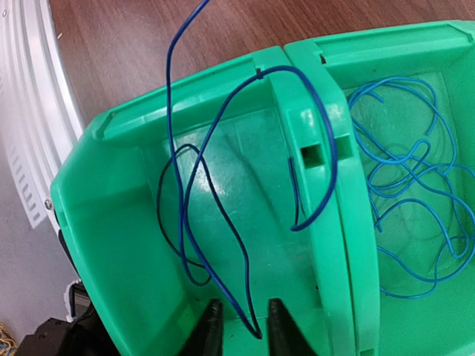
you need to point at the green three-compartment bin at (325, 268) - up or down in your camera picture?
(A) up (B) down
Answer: (A)
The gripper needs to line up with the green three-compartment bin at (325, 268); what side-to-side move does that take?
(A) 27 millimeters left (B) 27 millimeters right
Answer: (B)
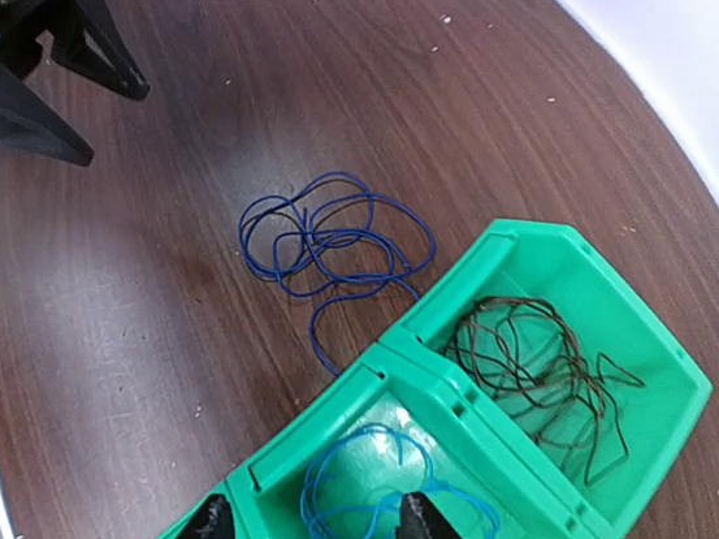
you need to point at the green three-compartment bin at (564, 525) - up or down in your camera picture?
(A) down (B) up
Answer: (A)
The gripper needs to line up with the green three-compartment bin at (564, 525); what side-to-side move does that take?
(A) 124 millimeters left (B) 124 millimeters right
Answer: (B)
